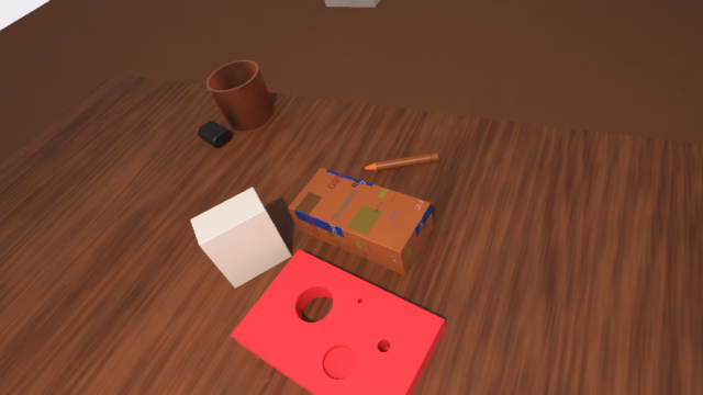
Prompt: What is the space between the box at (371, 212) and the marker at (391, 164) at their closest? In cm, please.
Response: 4.3

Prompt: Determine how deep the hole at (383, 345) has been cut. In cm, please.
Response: 1.8

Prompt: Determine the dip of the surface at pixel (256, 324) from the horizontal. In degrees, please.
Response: 0

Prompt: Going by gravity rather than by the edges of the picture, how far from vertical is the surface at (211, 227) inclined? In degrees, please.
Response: 90

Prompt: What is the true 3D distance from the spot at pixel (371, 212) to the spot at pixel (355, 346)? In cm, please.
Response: 13.2

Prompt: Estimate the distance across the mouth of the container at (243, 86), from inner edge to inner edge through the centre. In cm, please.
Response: 7.3

